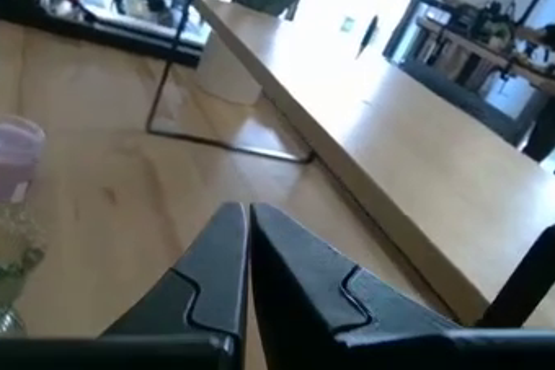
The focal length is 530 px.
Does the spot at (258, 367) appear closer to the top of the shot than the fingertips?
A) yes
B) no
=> B
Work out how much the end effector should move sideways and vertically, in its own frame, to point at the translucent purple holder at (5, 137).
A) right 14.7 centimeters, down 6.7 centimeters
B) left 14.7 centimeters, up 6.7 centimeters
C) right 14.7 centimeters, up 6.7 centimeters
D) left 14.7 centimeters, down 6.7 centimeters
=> D
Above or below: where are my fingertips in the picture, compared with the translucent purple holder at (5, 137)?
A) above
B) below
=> B
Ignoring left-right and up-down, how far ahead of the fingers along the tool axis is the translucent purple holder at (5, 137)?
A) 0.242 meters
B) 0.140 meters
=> A
